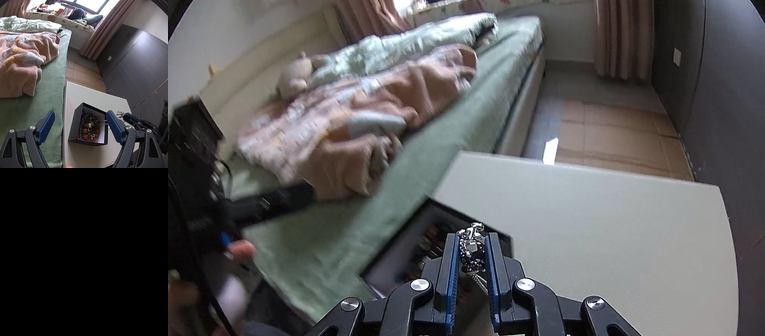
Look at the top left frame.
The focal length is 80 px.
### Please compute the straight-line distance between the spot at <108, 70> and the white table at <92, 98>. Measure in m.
roughly 1.120 meters

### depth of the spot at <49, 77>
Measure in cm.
31.0 centimeters, roughly.

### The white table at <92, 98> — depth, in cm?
The camera is 36.0 centimeters from the white table at <92, 98>.

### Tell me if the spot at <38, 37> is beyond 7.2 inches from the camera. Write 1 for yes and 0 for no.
1

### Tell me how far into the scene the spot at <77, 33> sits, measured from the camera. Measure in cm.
I'd say 140.0 centimeters.

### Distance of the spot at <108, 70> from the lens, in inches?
Maybe 53.5 inches.

